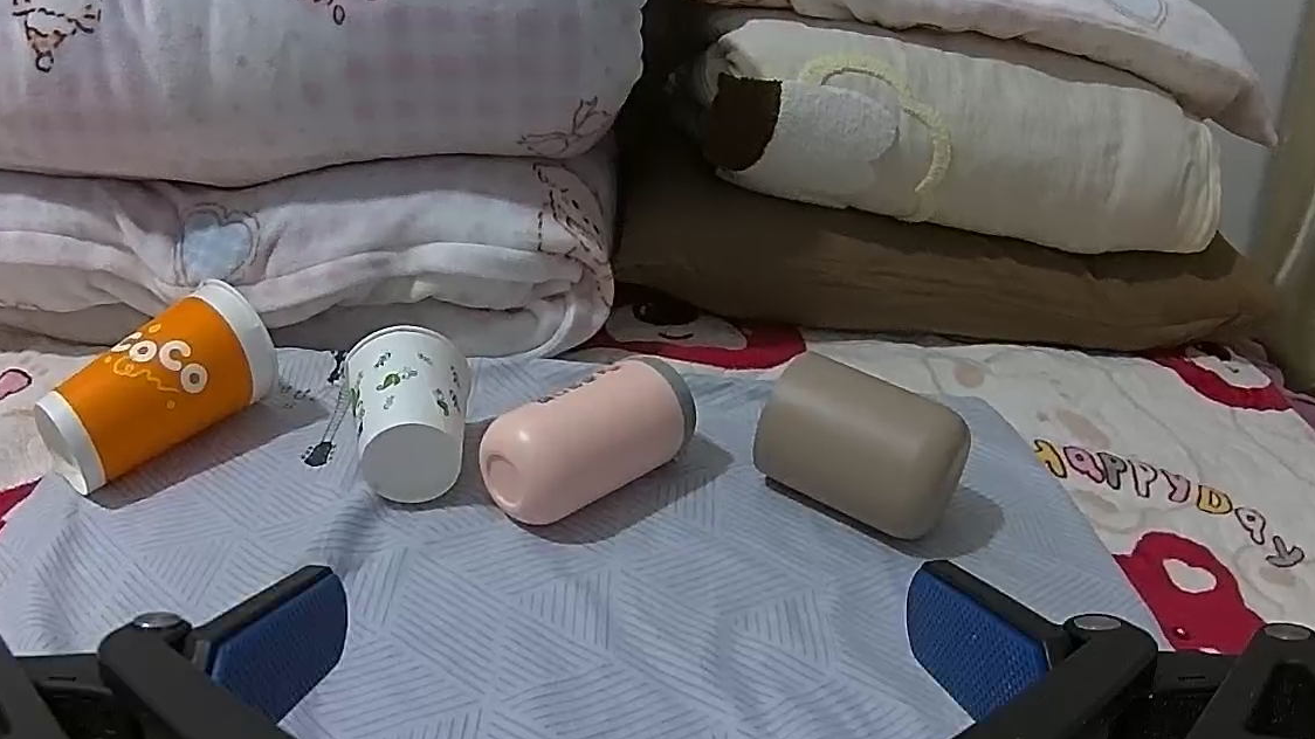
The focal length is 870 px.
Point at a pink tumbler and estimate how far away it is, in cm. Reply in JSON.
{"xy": [559, 453], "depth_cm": 41.2}
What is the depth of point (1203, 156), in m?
0.621
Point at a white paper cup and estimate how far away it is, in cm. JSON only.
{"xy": [410, 379], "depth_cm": 43.0}
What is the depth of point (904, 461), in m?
0.413
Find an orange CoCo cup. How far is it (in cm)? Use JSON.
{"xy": [195, 363], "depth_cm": 43.0}
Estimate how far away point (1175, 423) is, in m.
0.612
